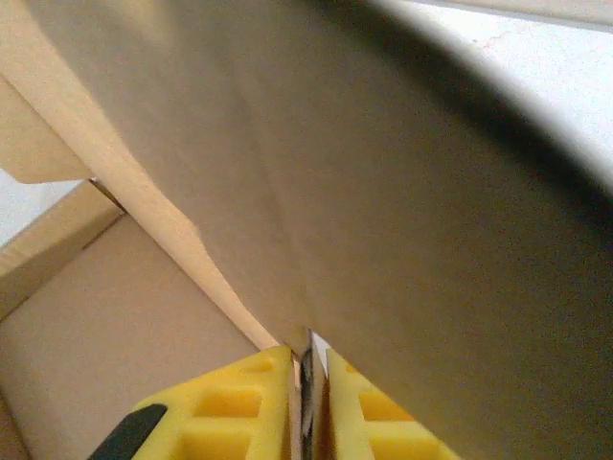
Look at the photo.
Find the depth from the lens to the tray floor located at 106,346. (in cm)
about 28.4 centimeters
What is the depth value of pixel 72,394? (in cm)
about 27.1 centimeters
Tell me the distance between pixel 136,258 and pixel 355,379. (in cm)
about 29.0 centimeters
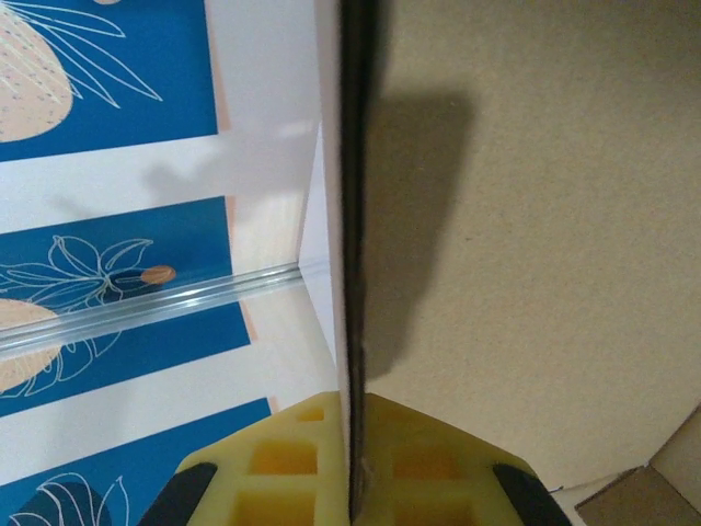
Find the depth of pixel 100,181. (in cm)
about 56.1 centimeters
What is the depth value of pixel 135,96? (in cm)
about 48.1 centimeters
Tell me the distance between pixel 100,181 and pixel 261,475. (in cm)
about 60.4 centimeters
